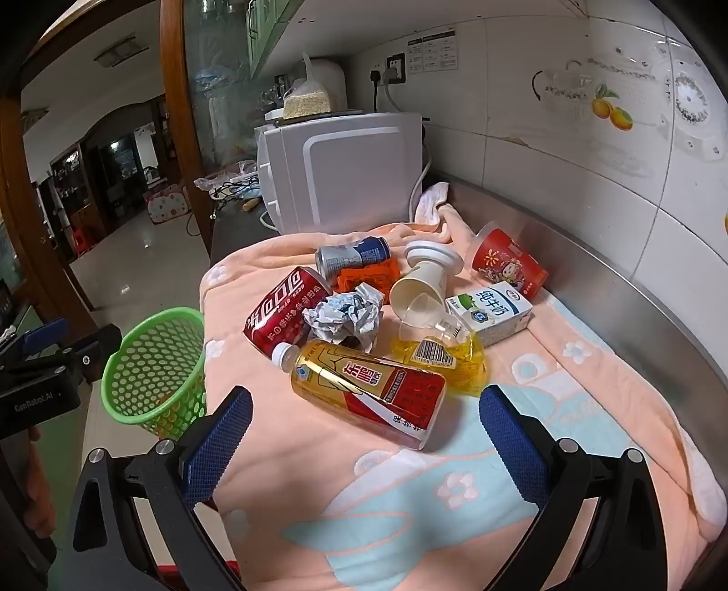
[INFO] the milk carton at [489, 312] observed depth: 12.4 in
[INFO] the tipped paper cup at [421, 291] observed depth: 13.3 in
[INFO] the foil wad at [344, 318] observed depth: 11.0 in
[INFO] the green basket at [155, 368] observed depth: 19.7 in
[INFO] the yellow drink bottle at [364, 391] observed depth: 8.9 in
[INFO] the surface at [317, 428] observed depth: 10.4 in
